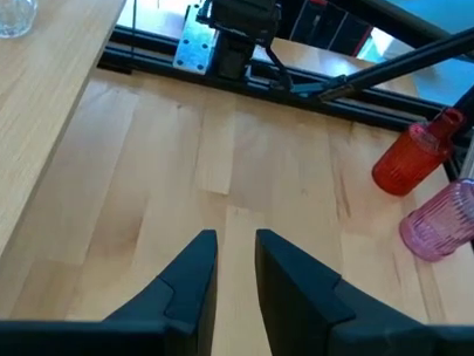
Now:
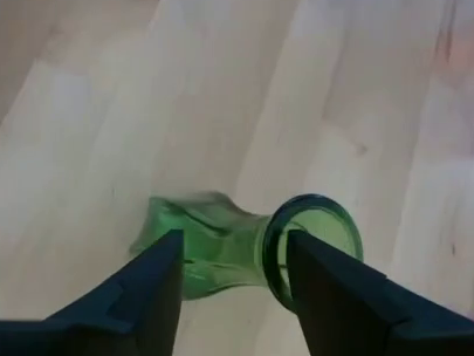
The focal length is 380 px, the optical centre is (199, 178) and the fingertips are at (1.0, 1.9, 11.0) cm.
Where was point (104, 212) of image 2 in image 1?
out of view
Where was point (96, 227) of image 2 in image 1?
out of view
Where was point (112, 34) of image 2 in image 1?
[110, 283]
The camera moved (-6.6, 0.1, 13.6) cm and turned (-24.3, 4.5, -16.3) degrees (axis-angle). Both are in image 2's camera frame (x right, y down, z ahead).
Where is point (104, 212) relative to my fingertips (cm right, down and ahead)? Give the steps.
Match in image 1: out of view, so can't triangulate
Depth ≈ 21.4 cm
Right of the camera = (x − centre x) × depth ÷ focal length = (104 − 199) × 21.4 ÷ 380 = -5.3 cm
Down from the camera = (y − centre y) × depth ÷ focal length = (212 − 178) × 21.4 ÷ 380 = 1.9 cm
Offset = (right, down, depth) − fingertips = (-5.3, 1.9, 21.4) − (1.0, 1.9, 11.0) = (-6.3, 0.0, 10.4) cm
Between the fingers? no
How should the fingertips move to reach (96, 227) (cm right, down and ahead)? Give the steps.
Match in image 1: out of view, so can't triangulate
Depth ≈ 21.1 cm
Right of the camera = (x − centre x) × depth ÷ focal length = (96 − 199) × 21.1 ÷ 380 = -5.7 cm
Down from the camera = (y − centre y) × depth ÷ focal length = (227 − 178) × 21.1 ÷ 380 = 2.7 cm
Offset = (right, down, depth) − fingertips = (-5.7, 2.7, 21.1) − (1.0, 1.9, 11.0) = (-6.7, 0.8, 10.1) cm
Between the fingers? no
